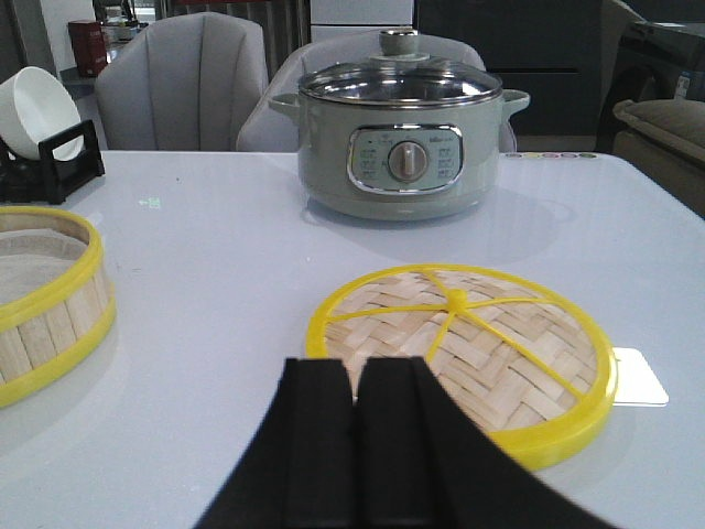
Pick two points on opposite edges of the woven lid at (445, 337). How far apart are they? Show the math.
Actual size ≈ 21.6 cm
Opposite edges: (338, 290), (609, 409)
Size in pixels = √((609 − 338)² + (409 − 290)²) = 296 px
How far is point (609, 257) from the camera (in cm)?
55.4
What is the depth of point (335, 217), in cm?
64.9
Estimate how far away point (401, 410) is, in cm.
9.7
